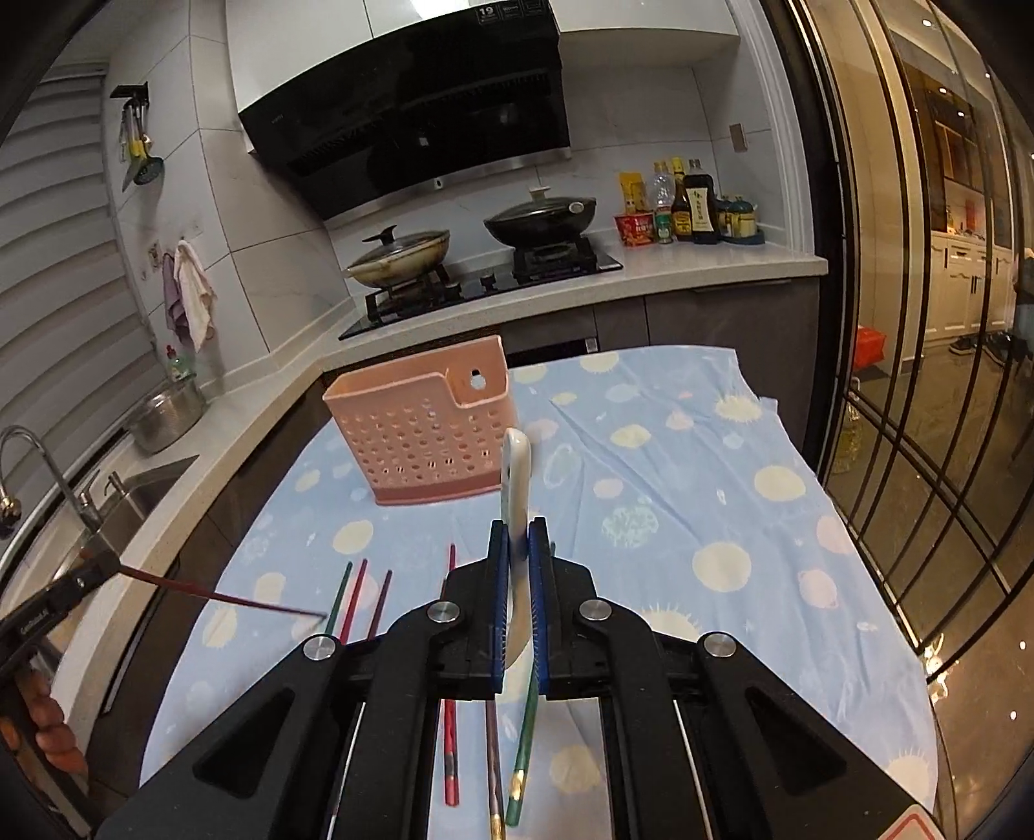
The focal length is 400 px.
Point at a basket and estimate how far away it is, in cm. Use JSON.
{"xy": [421, 421], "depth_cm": 37.8}
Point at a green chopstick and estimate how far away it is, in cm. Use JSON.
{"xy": [339, 599], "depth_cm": 33.5}
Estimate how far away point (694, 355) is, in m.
0.563
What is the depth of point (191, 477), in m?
0.518
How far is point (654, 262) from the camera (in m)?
0.900
